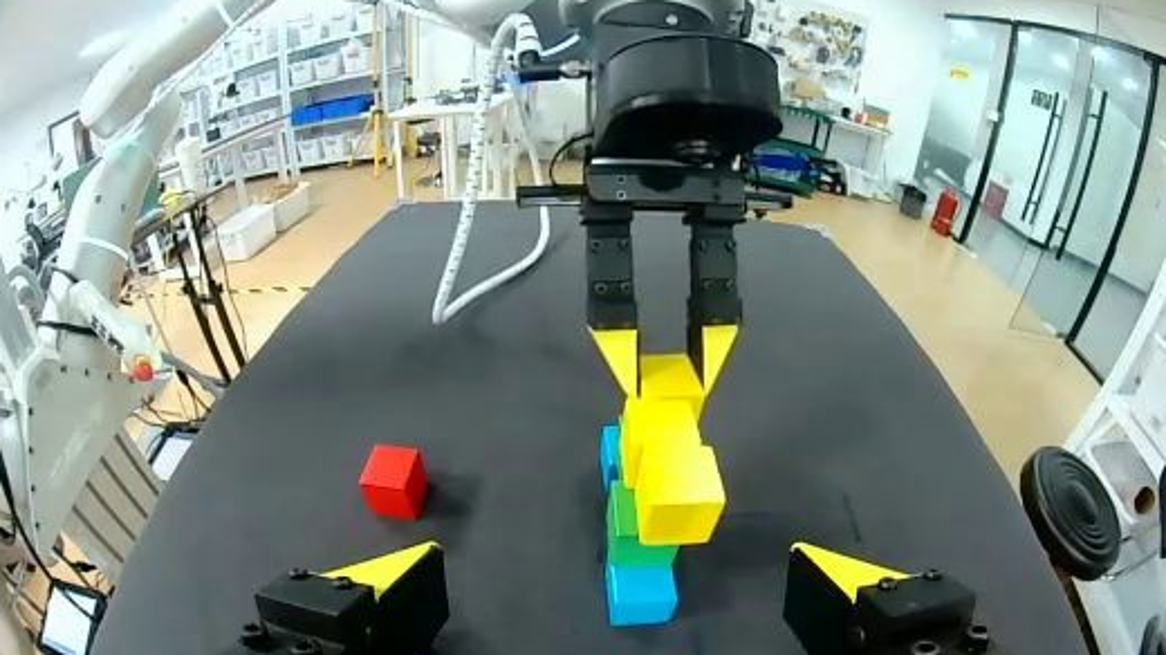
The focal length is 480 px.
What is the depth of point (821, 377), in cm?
39.3
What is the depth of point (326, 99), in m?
3.250
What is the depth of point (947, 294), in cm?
252.5
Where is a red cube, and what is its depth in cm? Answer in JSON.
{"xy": [391, 481], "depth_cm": 23.3}
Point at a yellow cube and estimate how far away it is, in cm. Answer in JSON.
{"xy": [680, 485], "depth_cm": 18.0}
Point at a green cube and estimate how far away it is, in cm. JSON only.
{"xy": [626, 552], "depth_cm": 20.4}
